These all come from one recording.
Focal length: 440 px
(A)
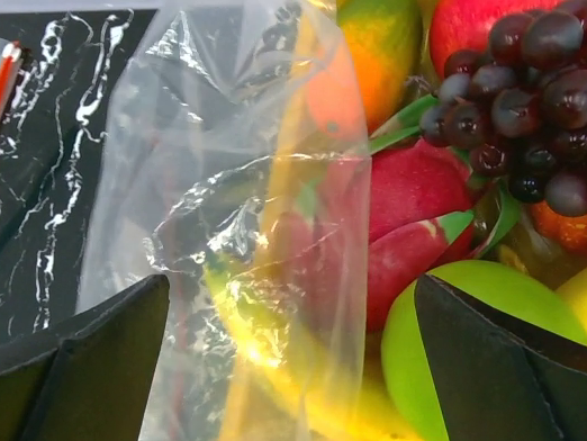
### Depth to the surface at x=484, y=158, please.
19.8 centimetres

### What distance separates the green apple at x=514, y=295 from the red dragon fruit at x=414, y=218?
5.6 centimetres

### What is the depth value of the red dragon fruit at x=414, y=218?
20.1 centimetres

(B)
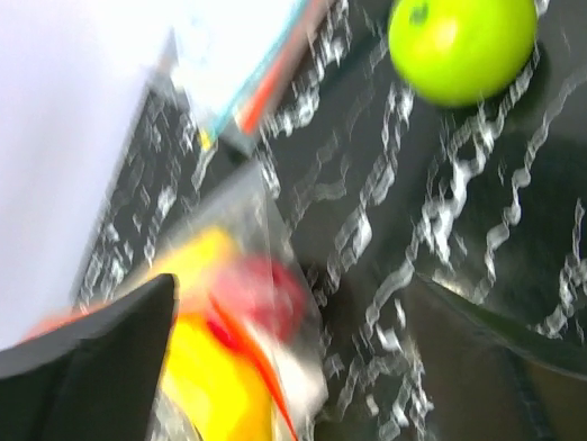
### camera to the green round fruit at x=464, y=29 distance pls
23.4 centimetres

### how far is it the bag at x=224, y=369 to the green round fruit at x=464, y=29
27.2 centimetres

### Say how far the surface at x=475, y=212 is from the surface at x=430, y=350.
18.4 centimetres

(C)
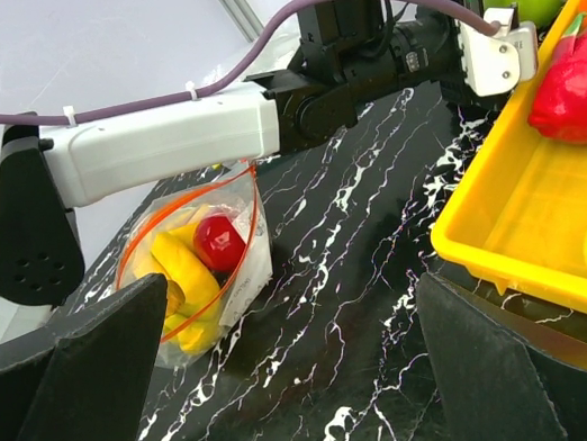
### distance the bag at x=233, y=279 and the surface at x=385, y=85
23.2 centimetres

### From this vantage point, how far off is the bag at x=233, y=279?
43.2 centimetres

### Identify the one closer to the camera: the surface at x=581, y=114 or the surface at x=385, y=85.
The surface at x=581, y=114

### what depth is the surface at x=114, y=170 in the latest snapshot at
32.3 centimetres

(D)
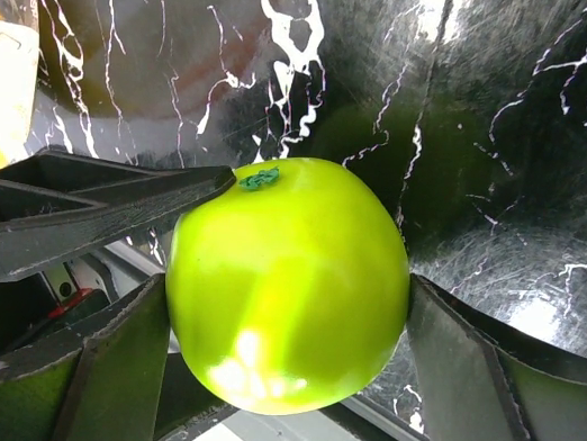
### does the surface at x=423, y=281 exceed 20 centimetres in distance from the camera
Nope

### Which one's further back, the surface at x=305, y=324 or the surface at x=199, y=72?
The surface at x=199, y=72

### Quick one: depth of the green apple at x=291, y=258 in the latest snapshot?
11.2 centimetres

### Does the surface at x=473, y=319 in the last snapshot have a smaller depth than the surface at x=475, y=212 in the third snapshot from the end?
Yep

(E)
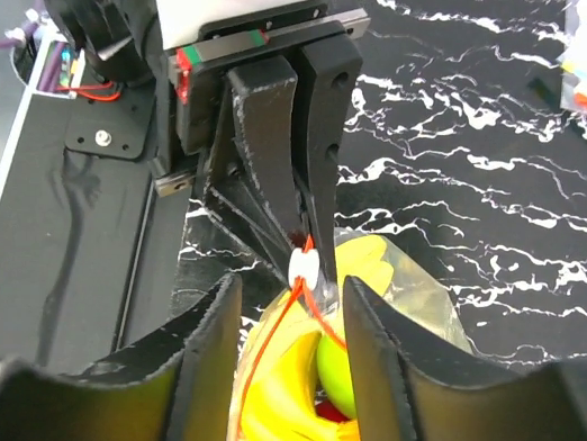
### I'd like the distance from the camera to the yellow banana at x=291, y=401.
25.6 centimetres

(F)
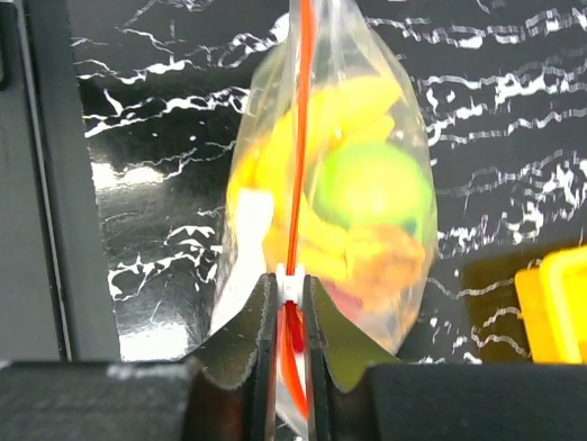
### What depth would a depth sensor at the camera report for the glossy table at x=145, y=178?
35.1 centimetres

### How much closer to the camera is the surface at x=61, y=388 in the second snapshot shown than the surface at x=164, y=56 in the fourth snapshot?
11.9 centimetres

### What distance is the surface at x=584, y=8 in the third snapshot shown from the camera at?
38.4 centimetres

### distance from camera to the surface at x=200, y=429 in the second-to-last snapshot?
8.1 centimetres

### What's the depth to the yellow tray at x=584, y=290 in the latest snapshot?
41.4 centimetres

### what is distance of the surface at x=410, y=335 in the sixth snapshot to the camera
37.6 centimetres

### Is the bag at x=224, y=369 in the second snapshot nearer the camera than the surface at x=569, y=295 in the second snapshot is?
Nope

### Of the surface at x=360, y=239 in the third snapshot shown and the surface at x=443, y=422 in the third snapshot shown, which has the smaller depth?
The surface at x=443, y=422 in the third snapshot shown

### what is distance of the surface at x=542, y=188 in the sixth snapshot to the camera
42.4 centimetres

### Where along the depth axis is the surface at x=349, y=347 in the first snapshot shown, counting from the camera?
19.2 centimetres

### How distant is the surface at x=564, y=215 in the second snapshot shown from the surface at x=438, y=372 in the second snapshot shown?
18.6 centimetres

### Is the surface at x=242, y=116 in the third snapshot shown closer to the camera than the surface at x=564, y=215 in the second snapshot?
Nope

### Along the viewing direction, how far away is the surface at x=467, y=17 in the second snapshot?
23.3 centimetres

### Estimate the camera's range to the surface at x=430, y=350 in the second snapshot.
12.5 centimetres

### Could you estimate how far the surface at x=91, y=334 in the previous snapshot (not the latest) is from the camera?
36.5 centimetres

